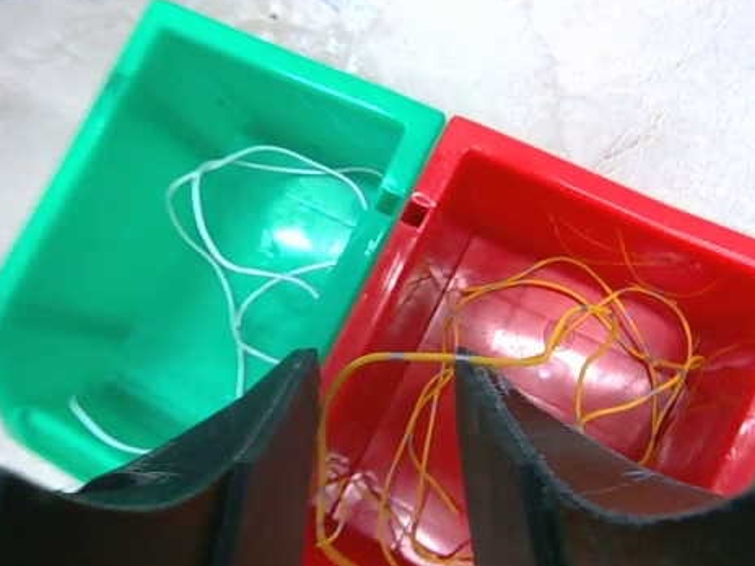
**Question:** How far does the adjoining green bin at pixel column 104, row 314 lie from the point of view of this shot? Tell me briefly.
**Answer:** The adjoining green bin at pixel column 104, row 314 sits 259 millimeters from the camera.

